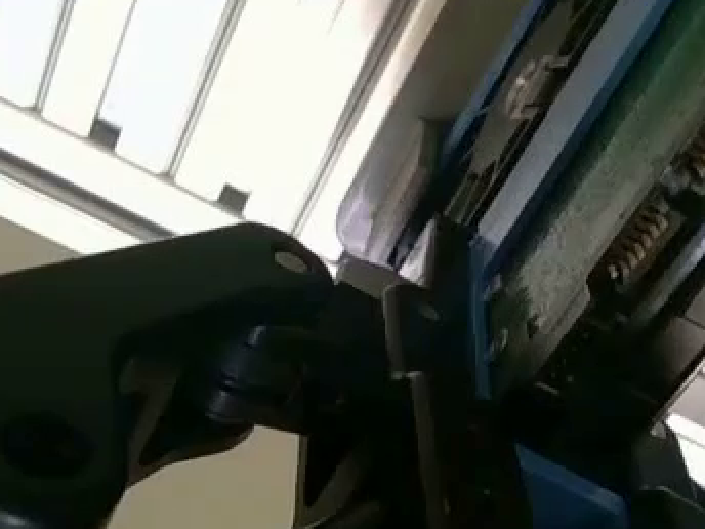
does point x=576, y=419 exceed 26 cm in distance from the camera
1) No 2) Yes

1)

does point x=605, y=308 exceed 6 cm in distance from the camera
1) No 2) Yes

2)

does point x=136, y=226 exceed 10 cm in distance from the camera
1) No 2) Yes

2)

does point x=123, y=87 exceed 16 cm in distance from the camera
1) No 2) Yes

2)

does point x=628, y=398 exceed 20 cm in distance from the camera
1) Yes 2) No

2)

does point x=169, y=150 exceed 10 cm in distance from the camera
1) No 2) Yes

2)

